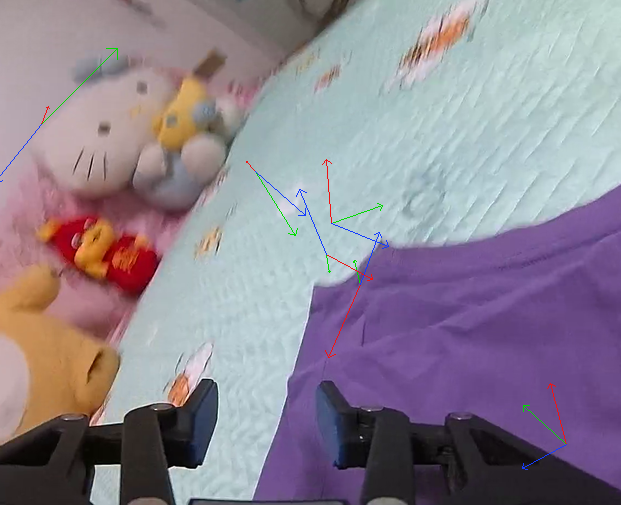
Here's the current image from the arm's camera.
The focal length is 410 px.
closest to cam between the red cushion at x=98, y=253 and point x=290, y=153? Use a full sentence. Measured from the camera, the closer of the red cushion at x=98, y=253 and point x=290, y=153 is point x=290, y=153.
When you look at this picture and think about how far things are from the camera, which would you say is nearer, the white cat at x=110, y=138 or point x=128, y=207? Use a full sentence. Of the white cat at x=110, y=138 and point x=128, y=207, the one in front from the camera's view is the white cat at x=110, y=138.
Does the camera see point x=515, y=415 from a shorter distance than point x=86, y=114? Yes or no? yes
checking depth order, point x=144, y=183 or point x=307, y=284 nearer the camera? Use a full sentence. In this photo, of point x=144, y=183 and point x=307, y=284, the one closer to the camera is point x=307, y=284.
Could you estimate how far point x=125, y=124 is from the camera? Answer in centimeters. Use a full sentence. The estimated depth of point x=125, y=124 from the camera is 102.5 centimeters.
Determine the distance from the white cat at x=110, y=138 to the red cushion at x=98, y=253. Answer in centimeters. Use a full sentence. The Euclidean distance from the white cat at x=110, y=138 to the red cushion at x=98, y=253 measures 32.5 centimeters.
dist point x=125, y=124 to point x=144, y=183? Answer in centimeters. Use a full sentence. As the crow flies, point x=125, y=124 to point x=144, y=183 is 18.5 centimeters.
